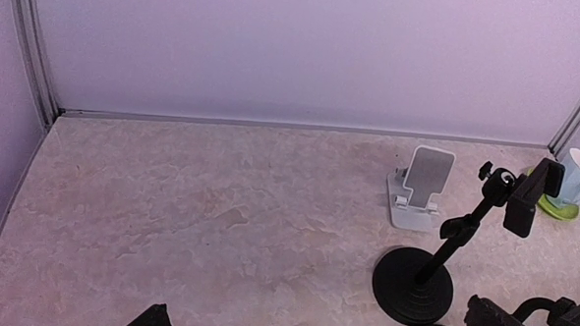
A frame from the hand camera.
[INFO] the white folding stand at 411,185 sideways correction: Right: 13.6 centimetres.
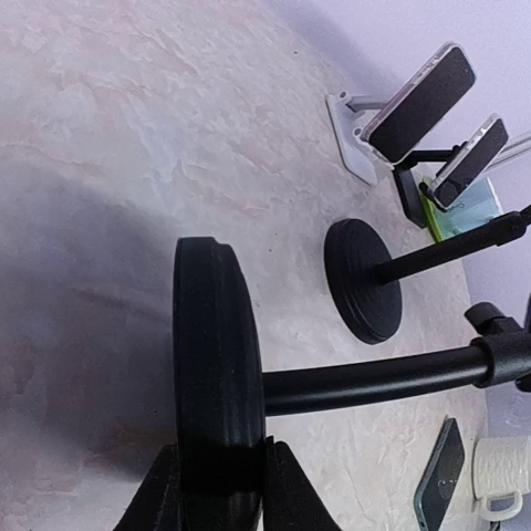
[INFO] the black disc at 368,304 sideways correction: Right: 12.1 centimetres.
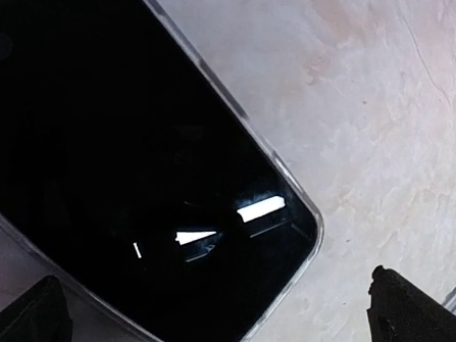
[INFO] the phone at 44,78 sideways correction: Left: 4.8 centimetres.
